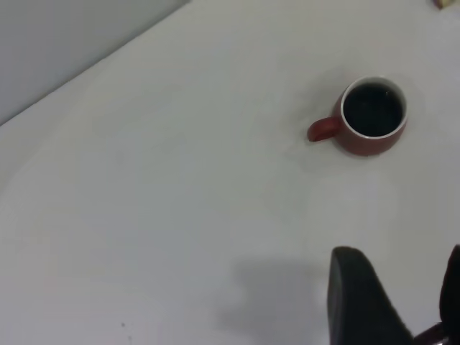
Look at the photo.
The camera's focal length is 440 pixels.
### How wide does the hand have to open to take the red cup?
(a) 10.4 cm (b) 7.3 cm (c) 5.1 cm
(a)

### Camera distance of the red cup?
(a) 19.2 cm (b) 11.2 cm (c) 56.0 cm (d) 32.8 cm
(c)

